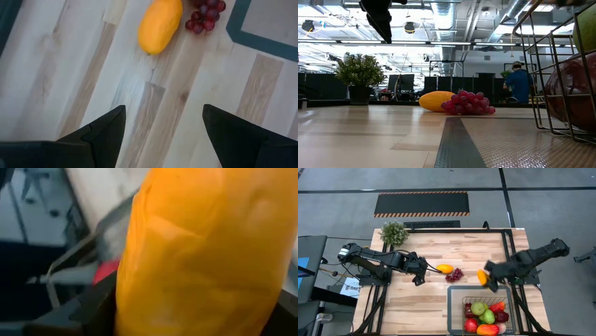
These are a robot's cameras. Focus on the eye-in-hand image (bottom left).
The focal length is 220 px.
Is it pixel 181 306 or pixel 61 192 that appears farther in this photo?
pixel 61 192

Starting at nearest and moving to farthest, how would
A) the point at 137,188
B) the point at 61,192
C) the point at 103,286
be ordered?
the point at 103,286
the point at 137,188
the point at 61,192

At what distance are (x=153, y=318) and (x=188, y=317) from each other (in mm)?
10

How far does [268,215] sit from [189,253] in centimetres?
2.3

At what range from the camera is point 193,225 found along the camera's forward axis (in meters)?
0.058

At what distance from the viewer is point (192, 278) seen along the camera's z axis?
62mm

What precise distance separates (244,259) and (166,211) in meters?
0.025

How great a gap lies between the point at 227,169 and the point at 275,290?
0.039m

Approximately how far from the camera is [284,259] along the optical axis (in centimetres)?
6.3

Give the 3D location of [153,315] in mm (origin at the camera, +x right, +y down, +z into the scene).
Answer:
(1, 19, 67)

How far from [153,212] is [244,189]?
0.082ft

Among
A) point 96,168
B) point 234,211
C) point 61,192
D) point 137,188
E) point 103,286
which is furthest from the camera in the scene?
point 61,192

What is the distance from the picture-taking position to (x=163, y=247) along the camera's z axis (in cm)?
6.1

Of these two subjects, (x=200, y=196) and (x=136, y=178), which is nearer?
(x=200, y=196)

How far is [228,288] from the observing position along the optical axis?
6.3cm

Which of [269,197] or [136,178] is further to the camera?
[136,178]

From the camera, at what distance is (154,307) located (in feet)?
0.218

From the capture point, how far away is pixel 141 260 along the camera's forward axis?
0.212ft

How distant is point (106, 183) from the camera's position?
1.457ft

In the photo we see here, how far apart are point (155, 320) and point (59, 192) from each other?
71.95 inches

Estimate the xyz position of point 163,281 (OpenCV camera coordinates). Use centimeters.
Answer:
(0.4, 0.8, 6.3)

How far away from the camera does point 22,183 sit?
1.949 m

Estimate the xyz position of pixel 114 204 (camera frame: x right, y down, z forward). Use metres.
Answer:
(-0.067, -0.093, 0.431)
